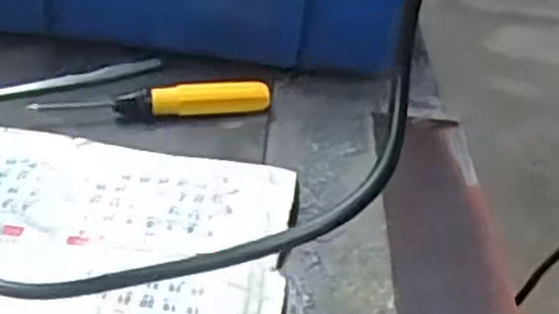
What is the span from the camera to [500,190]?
1.632 metres

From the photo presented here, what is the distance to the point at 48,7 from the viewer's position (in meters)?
0.493

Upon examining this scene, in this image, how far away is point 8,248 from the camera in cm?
32.4

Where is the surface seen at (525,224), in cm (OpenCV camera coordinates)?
(46.8, 13.1, 159.9)

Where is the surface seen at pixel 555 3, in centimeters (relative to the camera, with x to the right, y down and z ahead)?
(83.1, -46.3, 257.5)

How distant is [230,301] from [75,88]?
18.6cm

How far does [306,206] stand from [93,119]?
0.398 ft

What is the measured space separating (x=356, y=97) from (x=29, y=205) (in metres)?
0.202

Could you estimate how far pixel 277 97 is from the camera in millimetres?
457

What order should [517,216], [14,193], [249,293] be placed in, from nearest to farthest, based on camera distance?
[249,293] → [14,193] → [517,216]

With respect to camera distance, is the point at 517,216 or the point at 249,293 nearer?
the point at 249,293

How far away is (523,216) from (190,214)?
4.421 ft

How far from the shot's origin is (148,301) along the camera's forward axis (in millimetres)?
306

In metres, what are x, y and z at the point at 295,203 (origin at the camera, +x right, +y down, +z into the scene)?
(0.007, 0.021, 0.368)

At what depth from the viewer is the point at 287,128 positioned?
0.432 m

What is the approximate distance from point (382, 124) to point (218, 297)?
0.174 metres

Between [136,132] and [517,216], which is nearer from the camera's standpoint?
[136,132]

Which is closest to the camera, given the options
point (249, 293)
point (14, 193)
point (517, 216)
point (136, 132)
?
point (249, 293)

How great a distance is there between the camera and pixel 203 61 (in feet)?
1.576

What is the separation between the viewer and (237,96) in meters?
0.431

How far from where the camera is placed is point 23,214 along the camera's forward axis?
34.1 centimetres

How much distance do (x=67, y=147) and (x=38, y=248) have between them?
0.242 ft

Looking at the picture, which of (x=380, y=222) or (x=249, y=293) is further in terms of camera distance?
(x=380, y=222)
